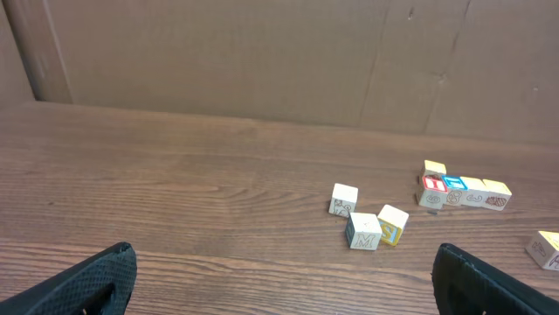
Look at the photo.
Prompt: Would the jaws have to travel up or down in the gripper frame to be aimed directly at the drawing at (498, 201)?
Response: down

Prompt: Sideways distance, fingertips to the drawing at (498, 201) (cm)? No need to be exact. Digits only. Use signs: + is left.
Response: -31

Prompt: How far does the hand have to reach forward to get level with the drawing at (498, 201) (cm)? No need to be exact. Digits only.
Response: 26

